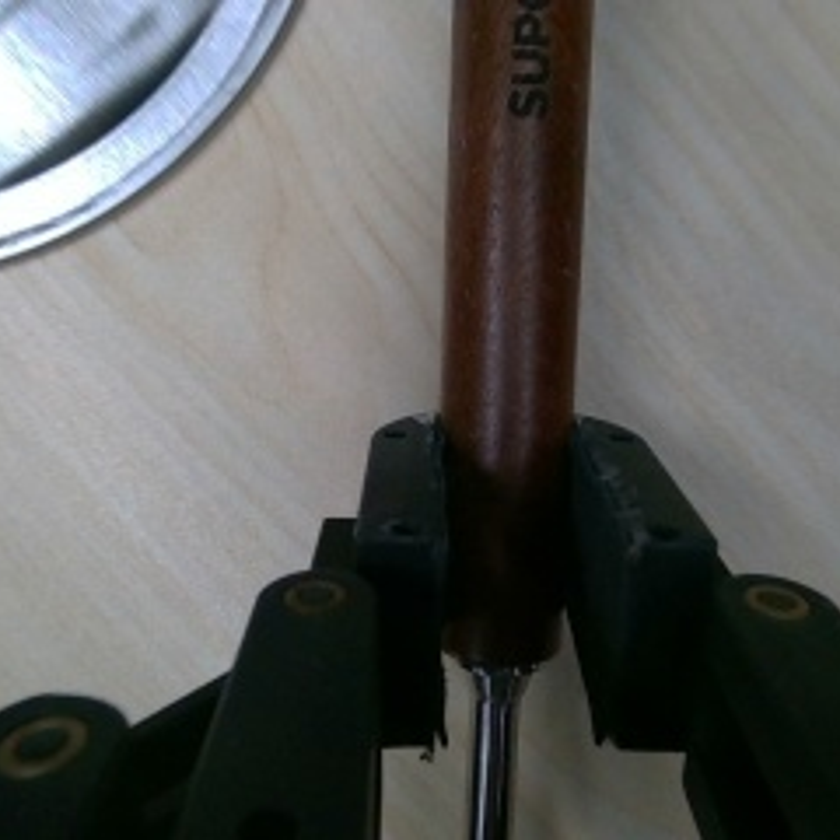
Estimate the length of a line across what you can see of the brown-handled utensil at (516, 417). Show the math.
True size ≈ 1.5 cm
Opposite edges: (443, 414), (573, 420)
Size in the image = √((573 - 443)² + (420 - 414)²) = 130 px
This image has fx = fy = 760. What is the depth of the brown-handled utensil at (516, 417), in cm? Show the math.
Distance from the camera = focal length · true size / size in the image = 760 · 1.5 / 130 = 8.8 cm
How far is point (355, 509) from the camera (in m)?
0.123
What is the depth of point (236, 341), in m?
0.123
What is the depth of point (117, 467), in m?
0.124
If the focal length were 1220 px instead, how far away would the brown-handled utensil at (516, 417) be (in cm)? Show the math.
Distance from the camera = focal length · true size / size in the image = 1220 · 1.5 / 130 = 14.1 cm
